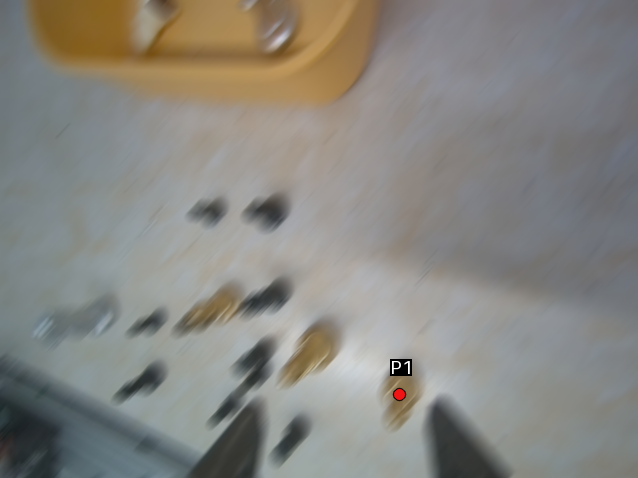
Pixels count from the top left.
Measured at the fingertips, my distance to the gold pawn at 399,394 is 10 cm.
